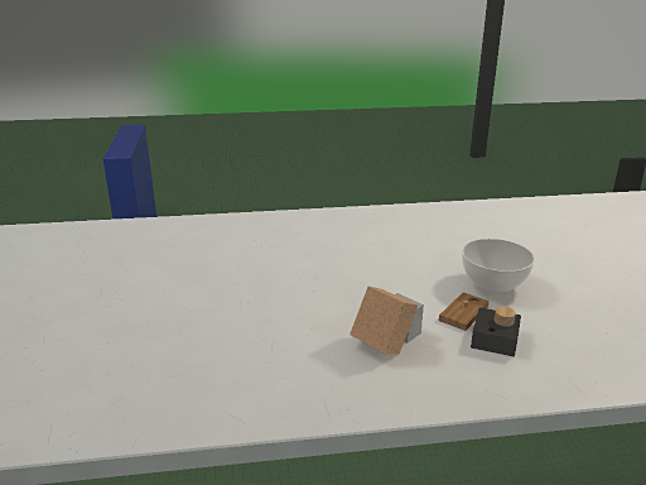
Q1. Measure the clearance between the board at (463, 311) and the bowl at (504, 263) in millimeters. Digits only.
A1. 21

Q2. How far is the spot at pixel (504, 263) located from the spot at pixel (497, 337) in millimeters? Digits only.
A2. 222

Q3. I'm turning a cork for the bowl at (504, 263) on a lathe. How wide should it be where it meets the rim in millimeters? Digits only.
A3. 107

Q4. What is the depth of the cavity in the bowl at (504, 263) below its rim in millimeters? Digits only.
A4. 57

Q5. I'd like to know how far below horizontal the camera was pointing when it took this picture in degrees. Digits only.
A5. 26

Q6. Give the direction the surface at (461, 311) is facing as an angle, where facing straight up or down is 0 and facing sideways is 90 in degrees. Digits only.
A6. 3

